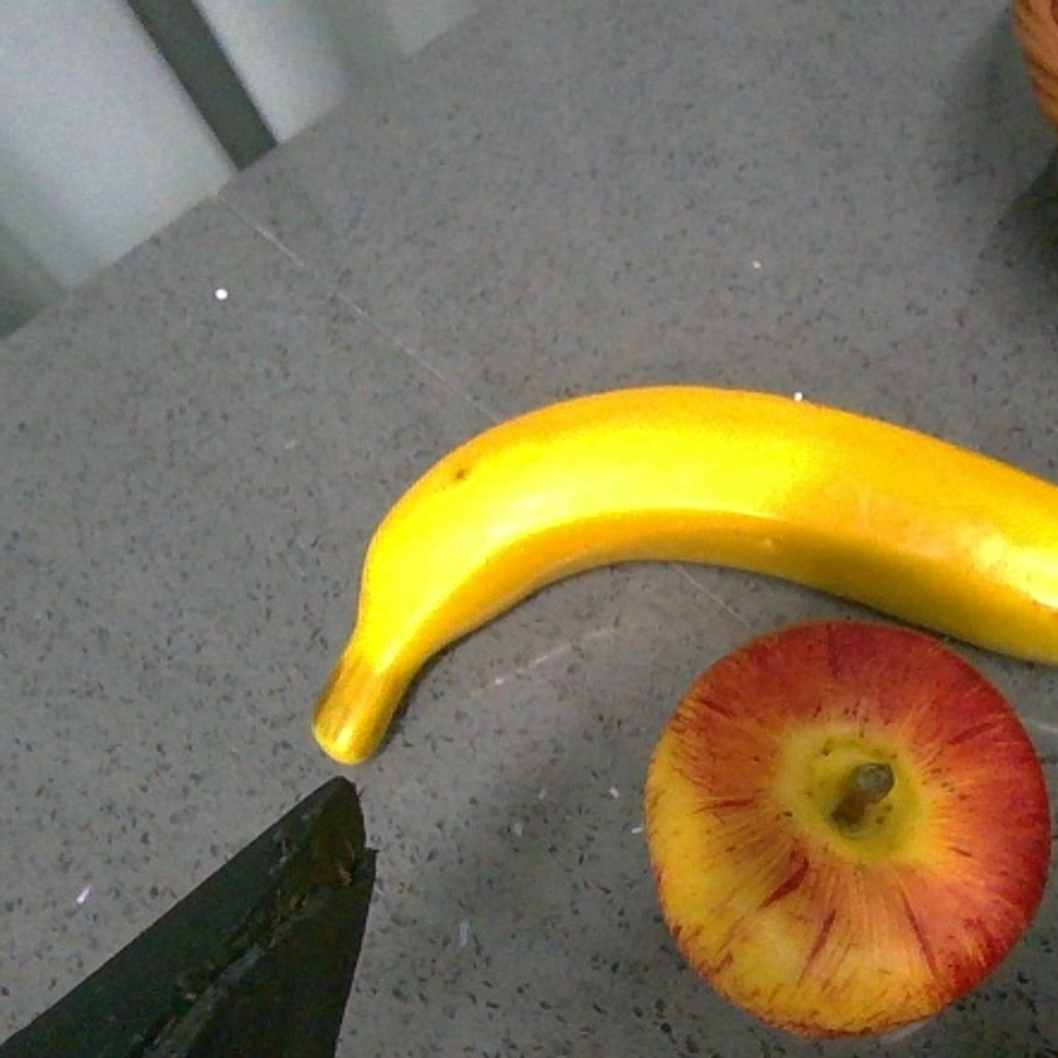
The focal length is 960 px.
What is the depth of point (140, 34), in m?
0.32
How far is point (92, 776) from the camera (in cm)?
24.1
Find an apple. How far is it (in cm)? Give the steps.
Pixel: (853, 815)
Endpoints: (848, 621), (848, 1035)
Size in pixels = 1035 - 621 = 414 px
Physical size ≈ 6.5 cm
Distance from the camera = focal length * physical size / size in pixels = 960 * 6.5 / 414 = 15.1 cm
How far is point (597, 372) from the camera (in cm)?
28.0
